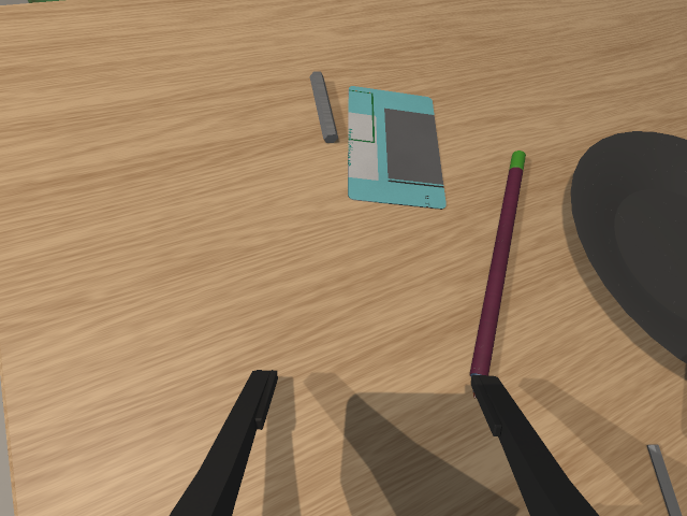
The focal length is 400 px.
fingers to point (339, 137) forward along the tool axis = 11 cm
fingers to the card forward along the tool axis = 11 cm
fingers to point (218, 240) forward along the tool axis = 5 cm
